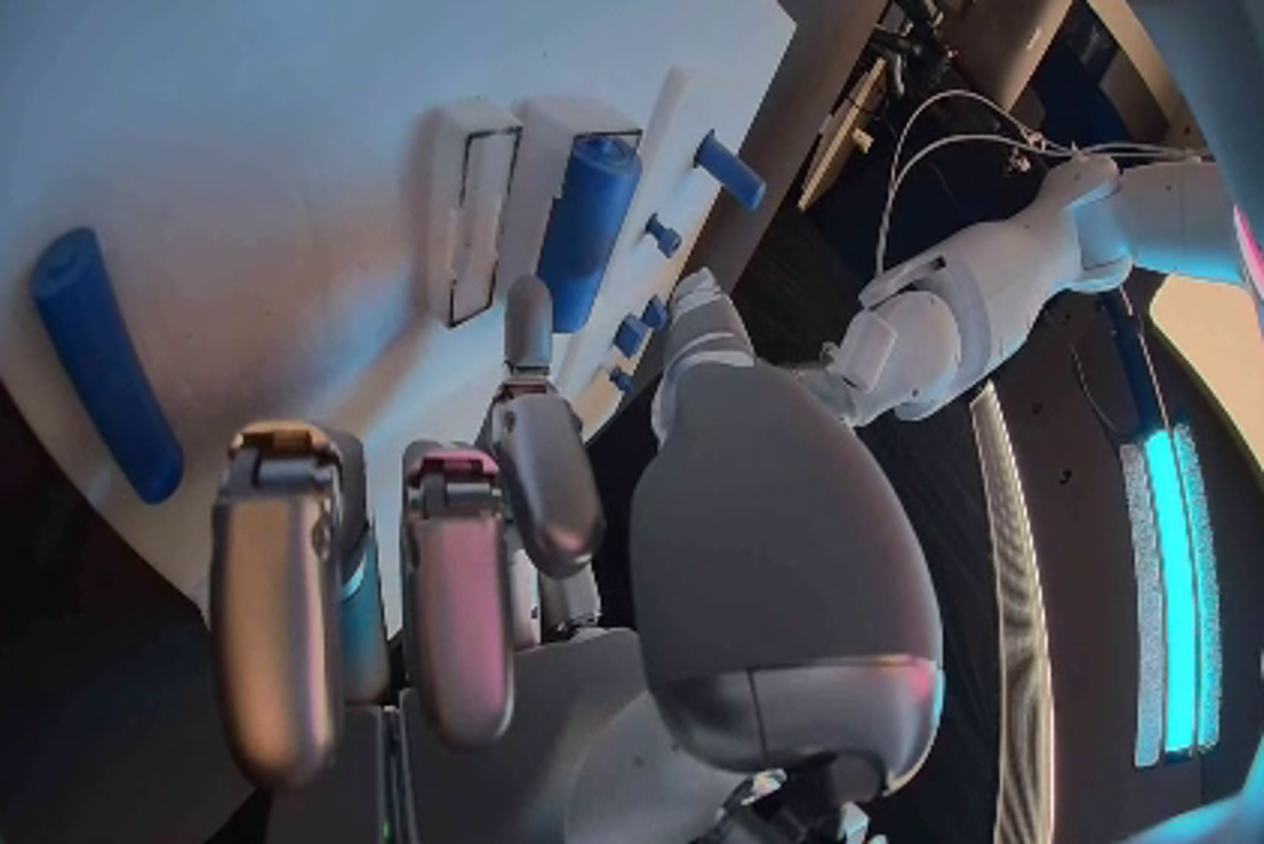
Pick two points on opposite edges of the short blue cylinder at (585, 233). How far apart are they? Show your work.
Real size ≈ 2.2 cm
Edges: (551, 222), (614, 243)
Size in pixels = √((614 − 551)² + (243 − 222)²) = 66 px
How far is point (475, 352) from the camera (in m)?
0.17
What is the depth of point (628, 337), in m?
0.28
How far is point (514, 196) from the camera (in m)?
0.11
